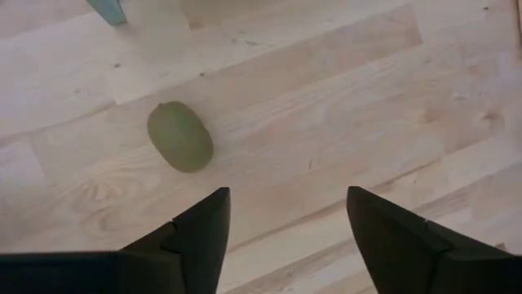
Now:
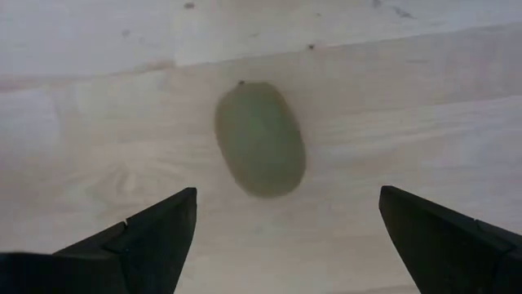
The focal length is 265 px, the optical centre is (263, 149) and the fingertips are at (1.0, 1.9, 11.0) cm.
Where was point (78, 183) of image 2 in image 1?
[62, 202]
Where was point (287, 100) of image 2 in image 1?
[194, 110]
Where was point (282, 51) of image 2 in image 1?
[184, 81]
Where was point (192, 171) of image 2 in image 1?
[144, 172]
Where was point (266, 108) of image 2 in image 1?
[178, 116]
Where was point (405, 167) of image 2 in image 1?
[281, 135]
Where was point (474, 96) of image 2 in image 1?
[311, 81]
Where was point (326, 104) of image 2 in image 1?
[221, 107]
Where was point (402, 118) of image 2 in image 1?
[270, 104]
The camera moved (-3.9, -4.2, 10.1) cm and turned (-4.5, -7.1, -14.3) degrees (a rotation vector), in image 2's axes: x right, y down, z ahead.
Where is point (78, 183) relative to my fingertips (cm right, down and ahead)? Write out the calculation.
Same point in image 1: (62, 202)
Lens distortion: small
With the camera's turn undone = (62, 202) rotated by (4.5, 7.1, 14.3) degrees = (107, 135)
Shift in y = 135 - 183 = -48 px
Pixels from centre = 135 - 149 = -14 px
Depth = (focal length * move down - pixels from centre * move ahead) / shift = (265 * (-4.2) - (-14) * 10.1) / (-48) = (-1113 - (-141.4)) / (-48) = -971.6 / (-48) = 20.2 cm
Right of the camera = (x - centre x) * depth / focal length = (78 - 263) * 20.2 / 265 = -14.1 cm
Down from the camera = (y - centre y) * depth / focal length = (183 - 149) * 20.2 / 265 = 2.6 cm
Offset = (right, down, depth) - fingertips = (-14.1, 2.6, 20.2) - (1.0, 1.9, 11.0) = (-15.1, 0.7, 9.2) cm
Would closing now pinch that exact spot? no
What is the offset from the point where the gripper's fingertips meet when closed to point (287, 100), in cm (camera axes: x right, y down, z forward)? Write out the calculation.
Same point in image 1: (194, 110)
Lens distortion: small
With the camera's turn undone = (194, 110) rotated by (4.5, 7.1, 14.3) degrees = (241, 78)
Shift in x = 241 - 287 = -46 px
Pixels from centre = 241 - 263 = -22 px
Depth = (focal length * move right - pixels from centre * move ahead) / shift = (265 * (-3.9) - (-22) * 10.1) / (-46) = (-1033.5 - (-222.2)) / (-46) = -811.3 / (-46) = 17.6 cm
Right of the camera = (x - centre x) * depth / focal length = (287 - 263) * 17.6 / 265 = 1.6 cm
Down from the camera = (y - centre y) * depth / focal length = (100 - 149) * 17.6 / 265 = -3.3 cm
Offset = (right, down, depth) - fingertips = (1.6, -3.3, 17.6) - (1.0, 1.9, 11.0) = (0.6, -5.2, 6.6) cm
Would closing now pinch that exact spot? no
